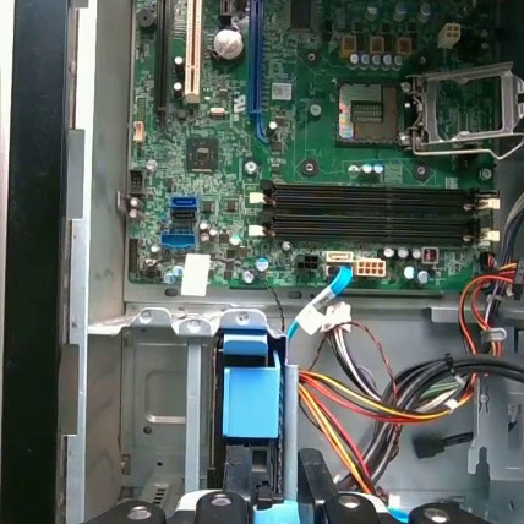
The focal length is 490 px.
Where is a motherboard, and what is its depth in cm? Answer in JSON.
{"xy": [312, 121], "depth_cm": 32.6}
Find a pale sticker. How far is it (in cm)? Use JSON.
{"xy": [198, 262], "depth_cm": 26.6}
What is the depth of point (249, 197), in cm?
32.4
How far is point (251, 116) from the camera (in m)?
0.324
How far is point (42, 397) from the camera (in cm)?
16.4
